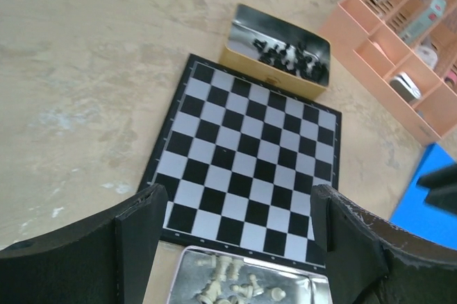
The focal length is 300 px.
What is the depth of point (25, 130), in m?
0.358
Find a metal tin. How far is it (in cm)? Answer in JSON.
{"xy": [303, 284], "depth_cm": 40.1}
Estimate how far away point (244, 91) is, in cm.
47.9
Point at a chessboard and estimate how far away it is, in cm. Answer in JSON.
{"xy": [246, 150], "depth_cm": 43.8}
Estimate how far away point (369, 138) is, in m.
0.561
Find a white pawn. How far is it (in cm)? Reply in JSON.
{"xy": [244, 290], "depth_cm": 36.9}
